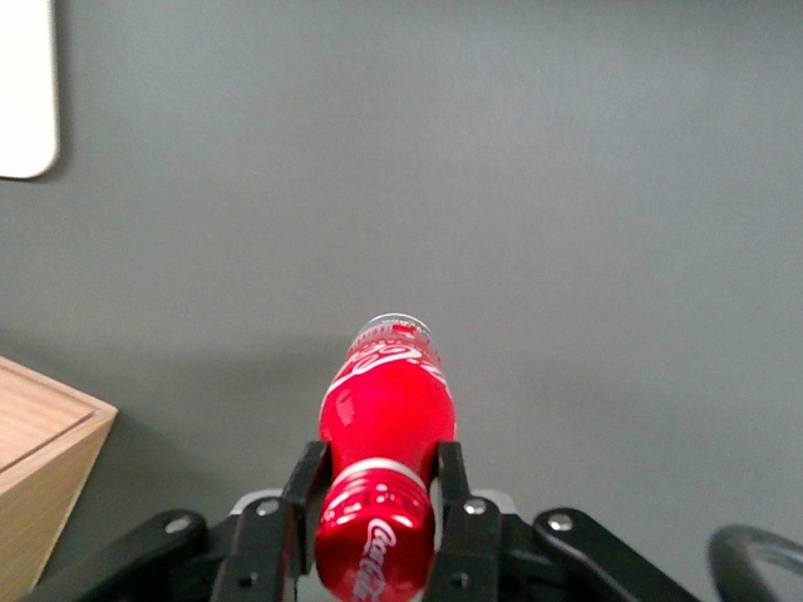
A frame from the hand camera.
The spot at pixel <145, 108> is 0 millimetres above the table.
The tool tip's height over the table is 346 millimetres.
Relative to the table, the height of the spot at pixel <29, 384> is 23 millimetres.
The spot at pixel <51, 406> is 39 millimetres above the table.
